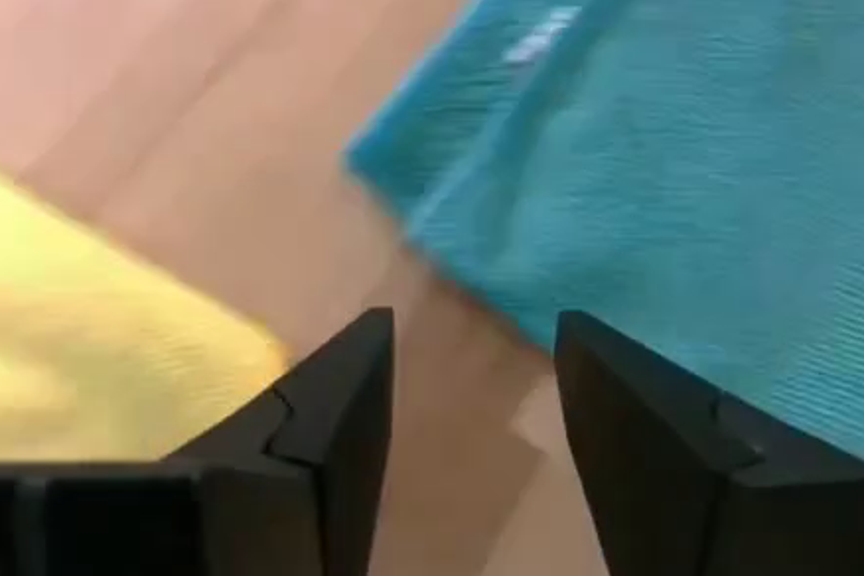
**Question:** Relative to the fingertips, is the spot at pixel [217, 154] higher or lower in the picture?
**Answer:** higher

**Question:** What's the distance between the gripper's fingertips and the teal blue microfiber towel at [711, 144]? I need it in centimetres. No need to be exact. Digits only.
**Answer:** 8

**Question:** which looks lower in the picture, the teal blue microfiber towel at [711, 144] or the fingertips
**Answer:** the fingertips

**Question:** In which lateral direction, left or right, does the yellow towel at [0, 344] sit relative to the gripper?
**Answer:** left

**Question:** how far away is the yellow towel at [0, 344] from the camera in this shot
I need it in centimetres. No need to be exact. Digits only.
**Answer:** 14

